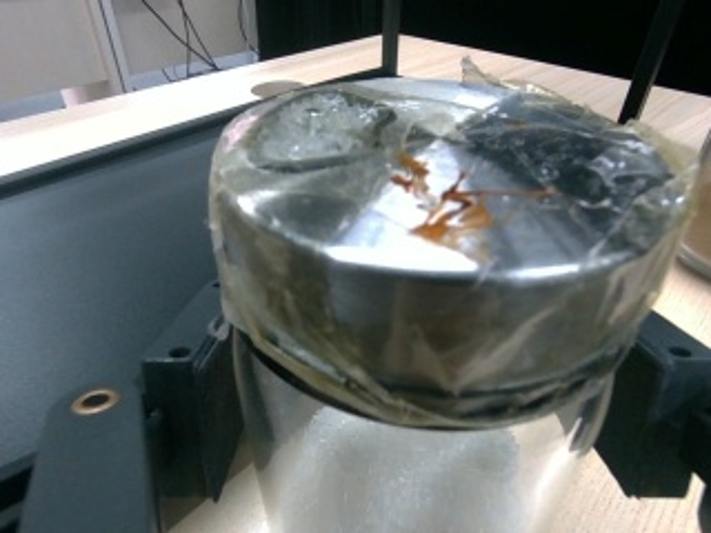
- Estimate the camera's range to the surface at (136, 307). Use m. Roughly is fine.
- Its depth is about 0.22 m.
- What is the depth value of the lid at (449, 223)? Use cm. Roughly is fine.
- The depth is 5 cm.
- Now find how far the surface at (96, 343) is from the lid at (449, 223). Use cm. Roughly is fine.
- They're about 20 cm apart.
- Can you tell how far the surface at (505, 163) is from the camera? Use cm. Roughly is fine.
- The depth is 6 cm.
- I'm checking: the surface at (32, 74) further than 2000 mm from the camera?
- no
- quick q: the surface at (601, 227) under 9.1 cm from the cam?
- yes
